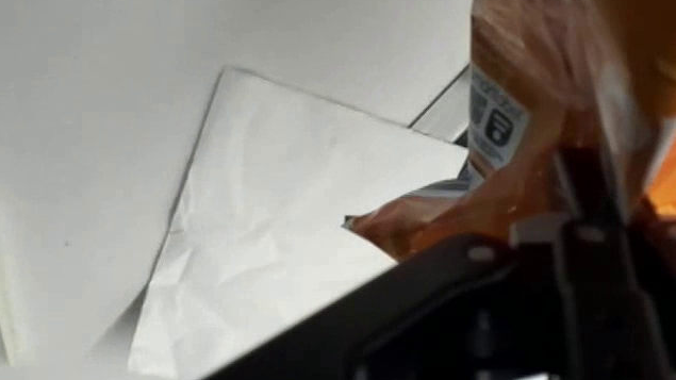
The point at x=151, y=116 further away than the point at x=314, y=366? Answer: yes
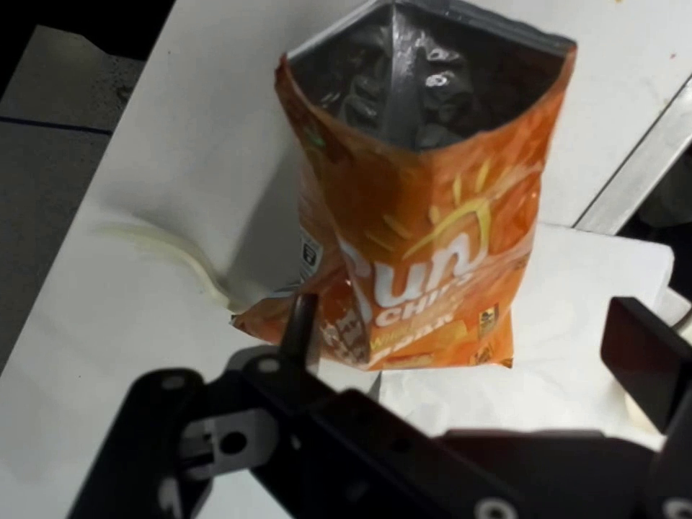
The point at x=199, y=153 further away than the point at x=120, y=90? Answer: no
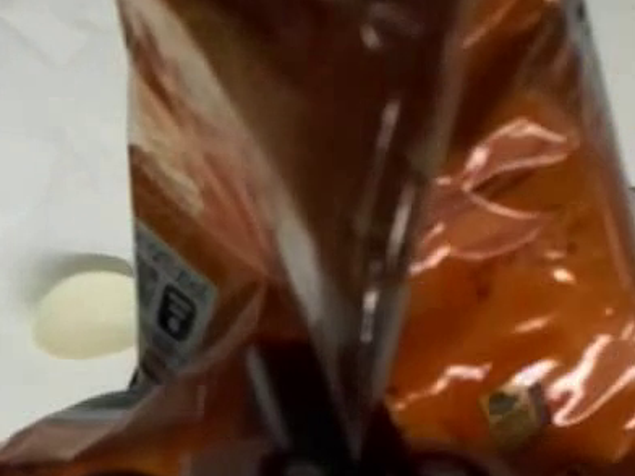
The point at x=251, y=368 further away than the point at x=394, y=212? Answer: yes
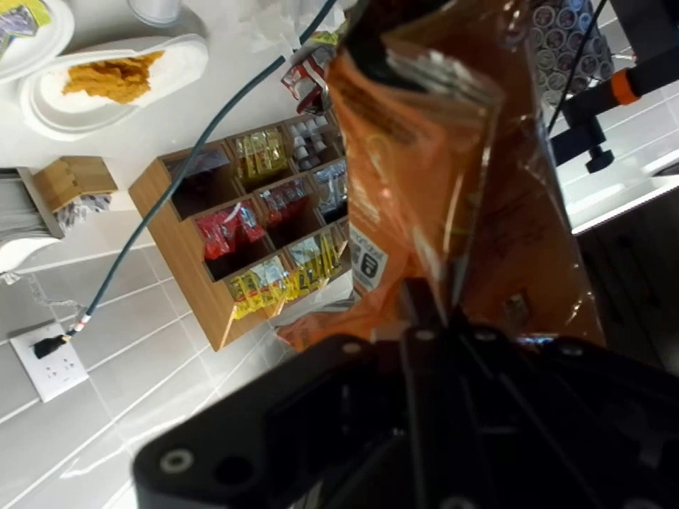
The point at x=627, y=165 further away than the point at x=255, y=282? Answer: yes
